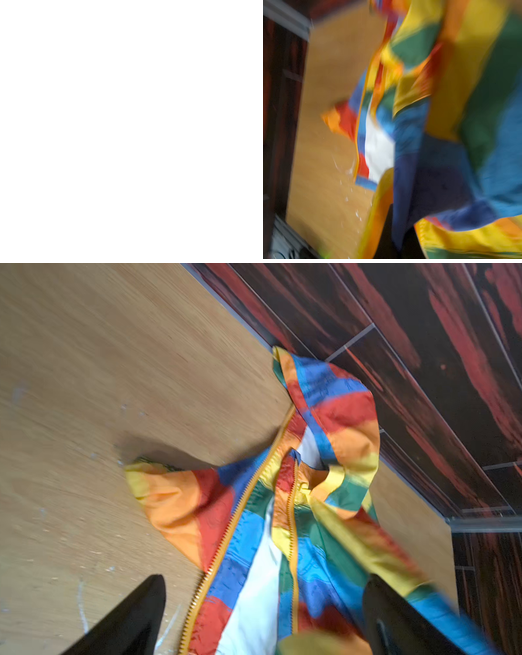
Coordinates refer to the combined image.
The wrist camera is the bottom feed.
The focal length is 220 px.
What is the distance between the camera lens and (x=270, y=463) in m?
0.339

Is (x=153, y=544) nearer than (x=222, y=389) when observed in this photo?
Yes

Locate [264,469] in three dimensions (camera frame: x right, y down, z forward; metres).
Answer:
(0.006, 0.015, 0.330)

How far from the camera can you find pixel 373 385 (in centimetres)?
45.4

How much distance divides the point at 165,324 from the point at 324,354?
287 millimetres

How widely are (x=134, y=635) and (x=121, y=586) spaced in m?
0.184

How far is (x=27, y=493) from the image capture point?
0.196 m

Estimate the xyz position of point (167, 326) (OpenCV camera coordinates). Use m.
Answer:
(-0.135, -0.179, 0.320)

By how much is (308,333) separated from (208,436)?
269 millimetres

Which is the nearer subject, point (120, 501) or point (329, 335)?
point (120, 501)

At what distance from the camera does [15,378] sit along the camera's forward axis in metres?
0.212

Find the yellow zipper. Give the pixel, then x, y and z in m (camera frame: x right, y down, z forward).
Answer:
(231, 526), at (-0.037, 0.080, 0.274)

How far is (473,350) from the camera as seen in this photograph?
0.346 metres

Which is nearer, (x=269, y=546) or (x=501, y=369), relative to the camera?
(x=269, y=546)

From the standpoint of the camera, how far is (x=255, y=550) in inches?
11.27

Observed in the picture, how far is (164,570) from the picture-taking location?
24.2cm

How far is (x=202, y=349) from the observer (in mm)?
346

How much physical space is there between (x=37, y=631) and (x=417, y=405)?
624mm
